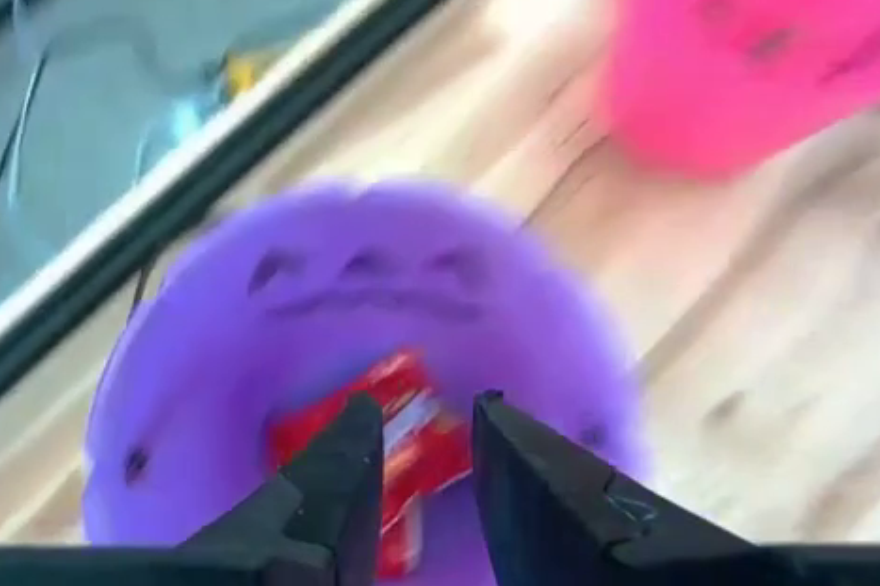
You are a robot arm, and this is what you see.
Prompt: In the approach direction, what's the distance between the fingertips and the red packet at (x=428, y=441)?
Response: ~16.0 centimetres.

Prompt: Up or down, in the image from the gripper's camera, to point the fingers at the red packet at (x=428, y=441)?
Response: Down.

